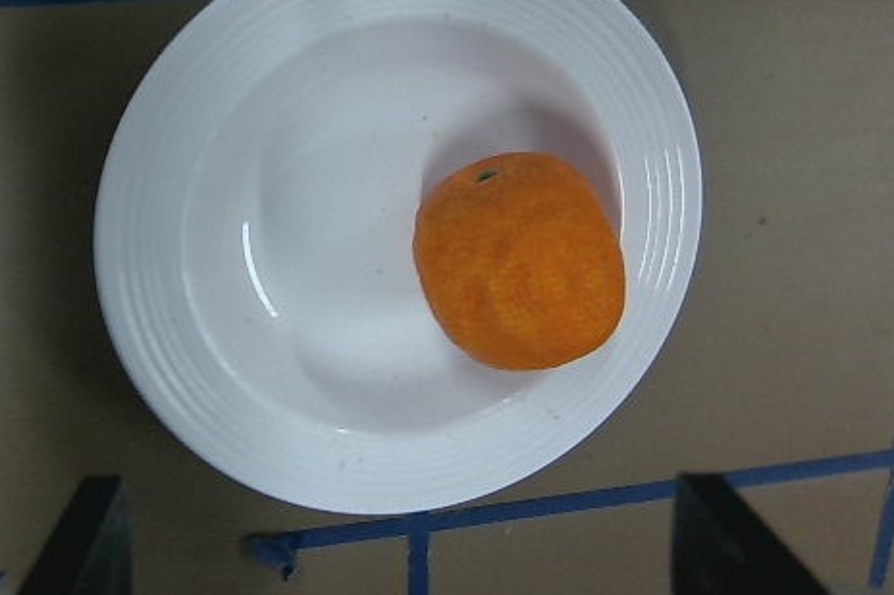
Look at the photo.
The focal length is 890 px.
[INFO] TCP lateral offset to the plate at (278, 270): Left: 3.1 cm.
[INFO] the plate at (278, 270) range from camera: 35.8 cm.
